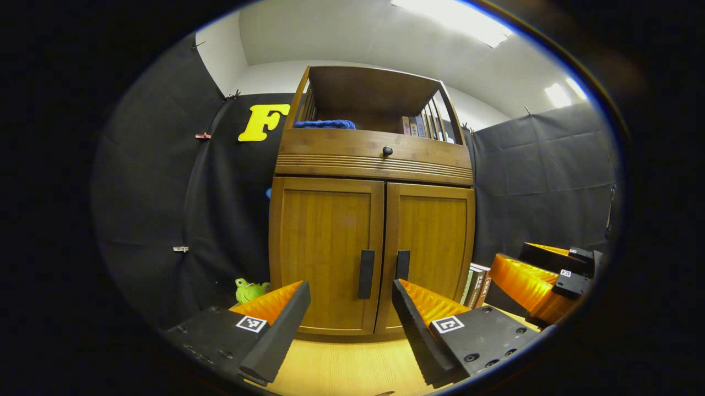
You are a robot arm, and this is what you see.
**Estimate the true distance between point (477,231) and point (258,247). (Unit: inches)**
about 57.9 in

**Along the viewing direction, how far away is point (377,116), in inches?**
about 36.1 in

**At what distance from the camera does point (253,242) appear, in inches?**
about 32.4 in

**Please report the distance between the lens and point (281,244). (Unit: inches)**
about 16.2 in

